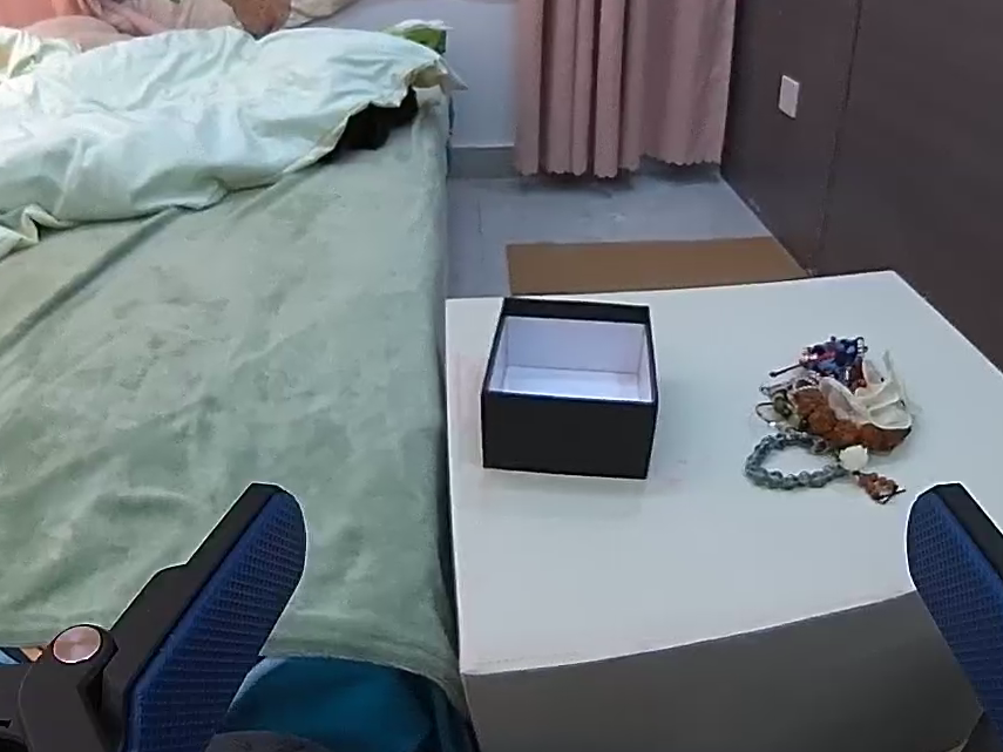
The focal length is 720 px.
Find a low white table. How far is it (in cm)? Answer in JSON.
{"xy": [713, 589], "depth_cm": 35.4}
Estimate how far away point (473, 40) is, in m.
1.90
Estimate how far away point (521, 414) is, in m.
0.41
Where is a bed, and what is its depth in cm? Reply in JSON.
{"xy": [46, 379], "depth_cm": 45.6}
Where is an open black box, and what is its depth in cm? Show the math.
Position in the image: (570, 401)
Opposite edges: (483, 382), (657, 394)
Span in the image = √((657 − 483)² + (394 − 382)²) = 174 px
Actual span ≈ 10.3 cm
Distance from the camera = focal length × actual span ÷ span in the image = 720 × 10.3 ÷ 174 = 42.6 cm
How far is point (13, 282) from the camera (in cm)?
58.6
